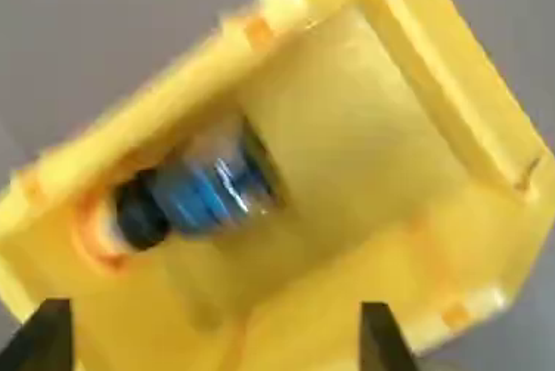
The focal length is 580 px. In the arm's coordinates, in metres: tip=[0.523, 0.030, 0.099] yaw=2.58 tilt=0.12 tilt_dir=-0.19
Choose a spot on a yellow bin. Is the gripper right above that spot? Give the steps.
Yellow bin: at (425, 188)
Going straight down, the gripper lands at: (256, 217)
Offset right in the picture ≈ 0.068 m
Offset up in the picture ≈ 0.016 m
Picture right, in the arm's axes = (cos(yaw), sin(yaw)) = (cos(2.58), sin(2.58)) = (-0.846, 0.533)
Picture up, in the arm's axes = (-sin(yaw), cos(yaw)) = (-0.533, -0.846)
Move = offset right × picture right + offset up × picture up = 0.068 × (-0.846, 0.533) + 0.016 × (-0.533, -0.846) = (-0.066, 0.023) m
New position = tip + move = (0.523, 0.030) + (-0.066, 0.023) = (0.457, 0.053) m
Distance to move = √((-0.066)² + 0.023²) = 0.070 m
Lined up (within 0.02 m)? 0.070 ≥ 0.02, so no
